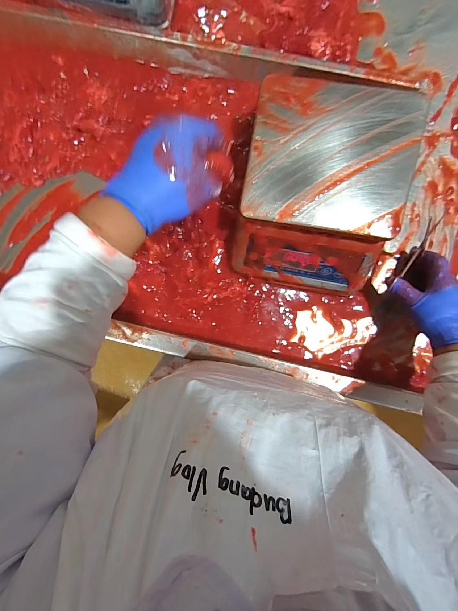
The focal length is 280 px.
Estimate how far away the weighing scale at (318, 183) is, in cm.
44.0
